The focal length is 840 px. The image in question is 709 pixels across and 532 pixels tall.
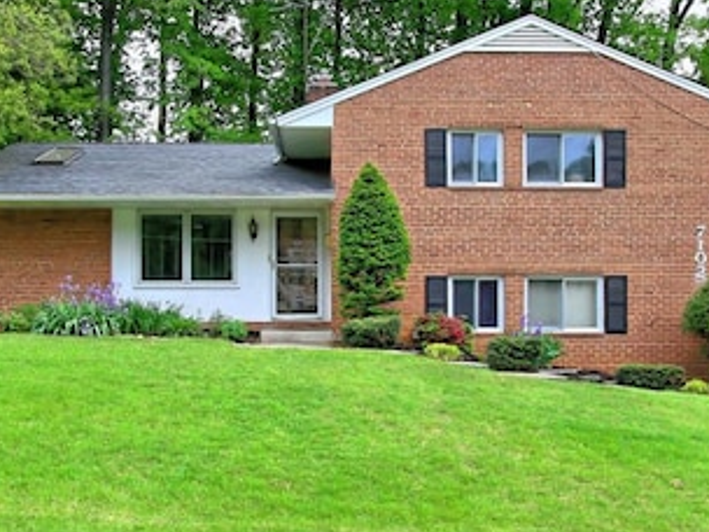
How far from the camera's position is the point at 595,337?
1516 cm

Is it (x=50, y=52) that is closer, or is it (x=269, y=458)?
(x=269, y=458)

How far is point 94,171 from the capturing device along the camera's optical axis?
1661cm

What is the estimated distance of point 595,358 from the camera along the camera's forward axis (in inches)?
595

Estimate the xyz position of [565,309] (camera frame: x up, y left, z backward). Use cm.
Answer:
(-78, -387, -1532)

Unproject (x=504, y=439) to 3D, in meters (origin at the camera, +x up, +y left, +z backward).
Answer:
(-1.73, -1.50, -8.39)

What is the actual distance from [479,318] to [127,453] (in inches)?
355

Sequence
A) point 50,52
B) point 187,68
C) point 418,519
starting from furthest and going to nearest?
point 187,68
point 50,52
point 418,519

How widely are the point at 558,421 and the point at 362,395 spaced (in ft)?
7.13

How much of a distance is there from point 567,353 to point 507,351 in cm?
226

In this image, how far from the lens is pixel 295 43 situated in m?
28.9

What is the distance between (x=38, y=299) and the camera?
51.7 feet

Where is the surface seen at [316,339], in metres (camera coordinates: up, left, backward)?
(-1.31, 0.68, -15.14)

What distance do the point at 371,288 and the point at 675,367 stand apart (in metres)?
5.22

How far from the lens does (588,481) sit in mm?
7429

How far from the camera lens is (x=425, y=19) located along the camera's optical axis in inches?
1121

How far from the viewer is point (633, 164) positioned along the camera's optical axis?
49.8 ft

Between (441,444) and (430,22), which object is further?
(430,22)

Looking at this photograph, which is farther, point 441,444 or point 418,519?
point 441,444

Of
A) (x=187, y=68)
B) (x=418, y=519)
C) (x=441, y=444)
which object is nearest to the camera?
(x=418, y=519)

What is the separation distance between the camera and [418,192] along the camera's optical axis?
15.3 metres

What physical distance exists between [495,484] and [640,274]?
904 cm

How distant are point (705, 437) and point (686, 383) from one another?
4974mm
